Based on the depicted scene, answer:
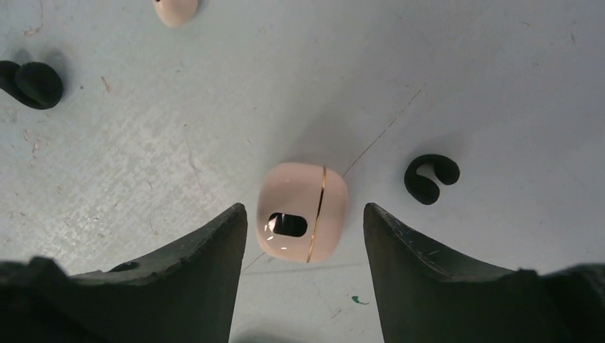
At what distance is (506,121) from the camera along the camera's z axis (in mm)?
152

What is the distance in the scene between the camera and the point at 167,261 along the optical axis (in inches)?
3.12

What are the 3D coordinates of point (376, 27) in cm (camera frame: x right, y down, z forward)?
(3.2, -6.4, 13.6)

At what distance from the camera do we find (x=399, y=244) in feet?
0.30

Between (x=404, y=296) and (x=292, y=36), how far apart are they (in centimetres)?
11.3

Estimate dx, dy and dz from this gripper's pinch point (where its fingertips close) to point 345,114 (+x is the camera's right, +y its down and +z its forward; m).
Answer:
(0.021, -0.046, 0.002)

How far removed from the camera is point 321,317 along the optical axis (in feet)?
0.67

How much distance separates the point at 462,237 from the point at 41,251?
253 mm

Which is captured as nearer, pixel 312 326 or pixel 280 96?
pixel 280 96

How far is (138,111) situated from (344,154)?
10.6 centimetres

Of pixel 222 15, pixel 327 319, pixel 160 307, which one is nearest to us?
pixel 160 307

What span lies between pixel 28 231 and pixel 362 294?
0.20m

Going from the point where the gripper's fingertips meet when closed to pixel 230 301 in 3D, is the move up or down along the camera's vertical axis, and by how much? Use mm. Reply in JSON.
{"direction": "down", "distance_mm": 31}

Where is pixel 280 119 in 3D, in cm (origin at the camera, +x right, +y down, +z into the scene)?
(-1.2, -2.6, 15.2)

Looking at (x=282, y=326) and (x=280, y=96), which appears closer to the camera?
(x=280, y=96)

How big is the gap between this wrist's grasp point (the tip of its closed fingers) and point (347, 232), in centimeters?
4.2

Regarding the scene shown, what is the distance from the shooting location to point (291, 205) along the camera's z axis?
14.6 cm

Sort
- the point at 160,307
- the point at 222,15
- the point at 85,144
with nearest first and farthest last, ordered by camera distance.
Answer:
the point at 160,307 < the point at 222,15 < the point at 85,144

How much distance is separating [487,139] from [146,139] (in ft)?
0.57

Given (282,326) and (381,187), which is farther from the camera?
(282,326)

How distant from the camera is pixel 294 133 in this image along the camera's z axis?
0.15m

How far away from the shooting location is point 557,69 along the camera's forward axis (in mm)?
143

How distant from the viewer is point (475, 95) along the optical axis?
14.7 cm

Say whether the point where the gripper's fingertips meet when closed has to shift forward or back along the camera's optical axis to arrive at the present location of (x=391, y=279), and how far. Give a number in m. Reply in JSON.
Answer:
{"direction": "back", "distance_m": 0.051}

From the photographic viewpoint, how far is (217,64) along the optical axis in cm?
14.2

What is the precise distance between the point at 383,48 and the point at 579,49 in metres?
0.09

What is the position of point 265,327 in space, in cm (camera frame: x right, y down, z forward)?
(-2.7, 10.6, 20.9)
